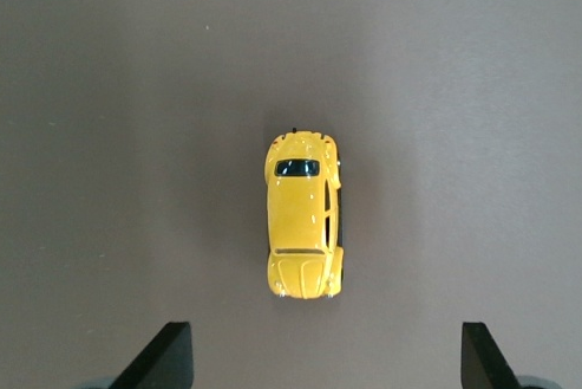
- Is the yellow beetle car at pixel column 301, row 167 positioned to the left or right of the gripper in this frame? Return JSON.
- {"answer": "left"}
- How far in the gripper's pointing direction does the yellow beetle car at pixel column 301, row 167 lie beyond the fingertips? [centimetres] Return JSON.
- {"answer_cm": 10.4}
